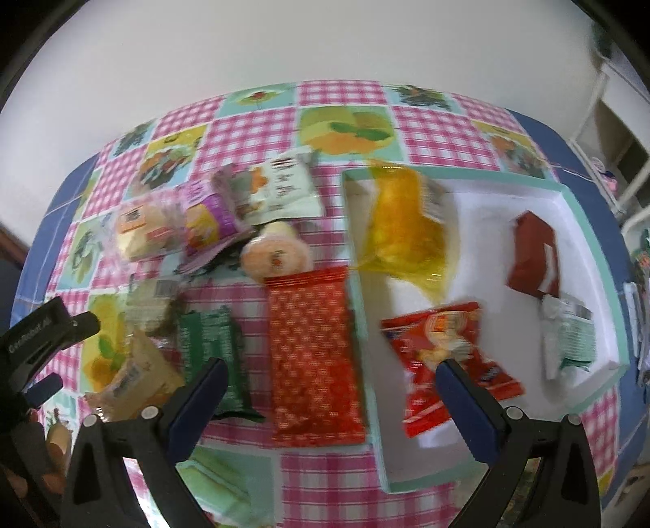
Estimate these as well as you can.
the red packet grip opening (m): 0.06
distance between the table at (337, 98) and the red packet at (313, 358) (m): 0.33
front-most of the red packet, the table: red packet
